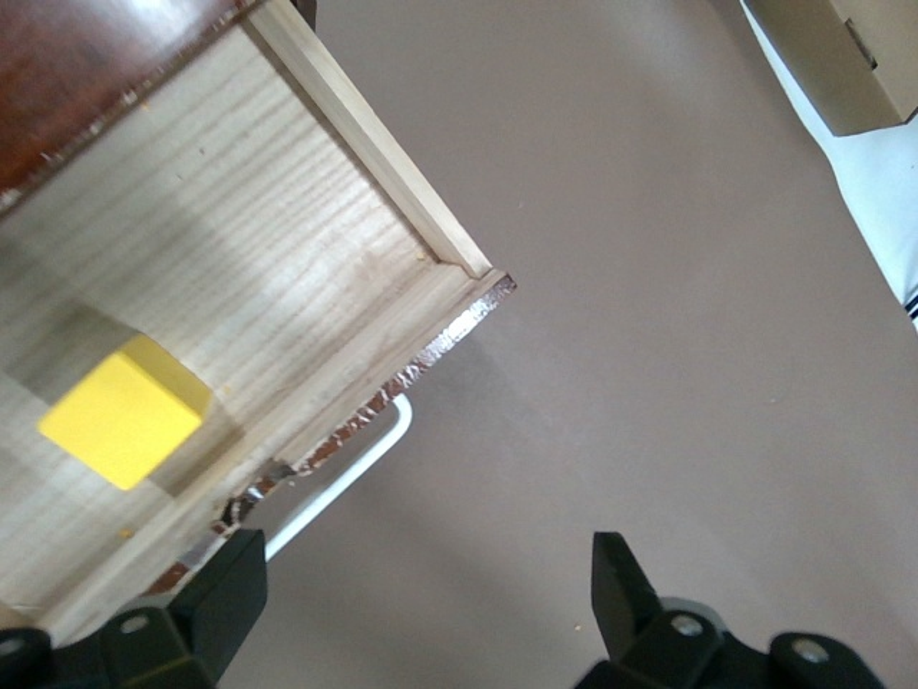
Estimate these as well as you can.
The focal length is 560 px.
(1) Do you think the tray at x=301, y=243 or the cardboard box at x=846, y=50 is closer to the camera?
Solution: the tray
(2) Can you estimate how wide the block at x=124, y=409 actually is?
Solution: 2.5 inches
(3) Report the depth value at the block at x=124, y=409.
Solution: 9.8 inches
